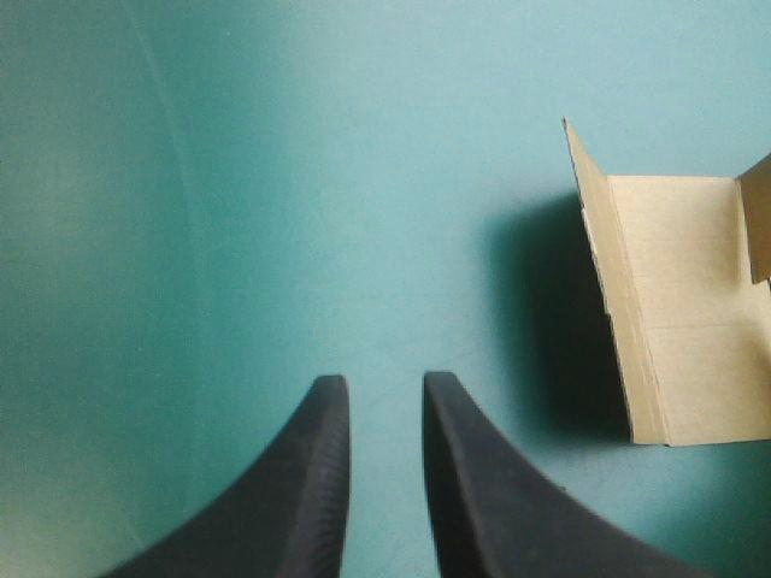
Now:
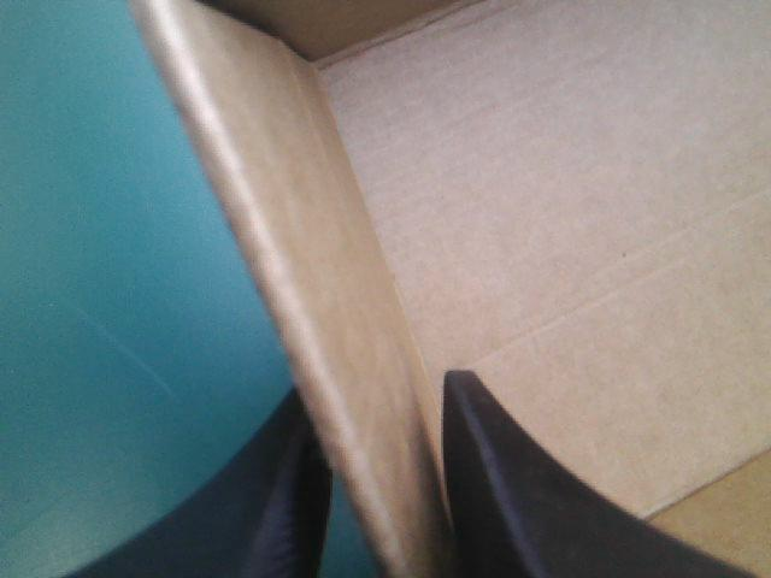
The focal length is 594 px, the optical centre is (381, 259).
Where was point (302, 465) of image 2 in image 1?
on the gripper
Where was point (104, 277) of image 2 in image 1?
[548, 204]
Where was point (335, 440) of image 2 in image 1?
moved
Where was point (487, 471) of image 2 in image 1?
on the gripper
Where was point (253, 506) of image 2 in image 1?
on the gripper
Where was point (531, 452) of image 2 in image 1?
on the gripper
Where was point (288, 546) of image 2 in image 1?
on the gripper
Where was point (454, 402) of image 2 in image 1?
on the gripper
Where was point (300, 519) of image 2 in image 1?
on the gripper
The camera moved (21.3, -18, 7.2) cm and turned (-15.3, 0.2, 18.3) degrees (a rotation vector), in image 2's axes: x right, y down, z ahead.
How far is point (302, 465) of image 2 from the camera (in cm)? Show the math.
In image 1: it moves with the camera, so can't triangulate
Depth ~ 8.9 cm
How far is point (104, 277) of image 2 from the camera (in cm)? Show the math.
In image 1: (548, 204)
Lens distortion: small
With the camera's turn undone = (548, 204) rotated by (15.3, -0.2, -18.3) degrees = (504, -16)
Disparity in x = 504 - 104 = 400 px
Pixels from centre = 504 - 381 = 123 px
Depth = (focal length * move right - pixels from centre * move ahead) / disparity = (594 * 21.3 - 123 * 7.2) / 400 = (12652.2 - 885.6) / 400 = 11766.6 / 400 = 29.4 cm
